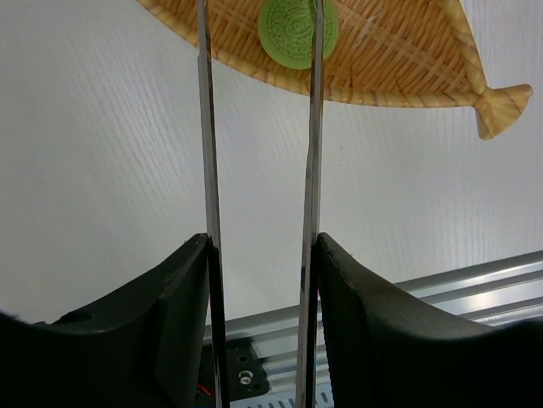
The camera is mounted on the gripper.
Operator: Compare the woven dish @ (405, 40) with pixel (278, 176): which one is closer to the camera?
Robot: the woven dish @ (405, 40)
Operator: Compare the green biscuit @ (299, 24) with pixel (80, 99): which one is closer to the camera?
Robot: the green biscuit @ (299, 24)
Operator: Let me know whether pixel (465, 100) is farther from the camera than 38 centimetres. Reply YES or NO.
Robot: NO
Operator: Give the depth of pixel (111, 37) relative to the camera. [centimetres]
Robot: roughly 22.7 centimetres
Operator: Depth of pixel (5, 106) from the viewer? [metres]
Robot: roughly 0.246 metres
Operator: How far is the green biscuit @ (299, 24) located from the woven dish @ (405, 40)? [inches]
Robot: roughly 2.3 inches
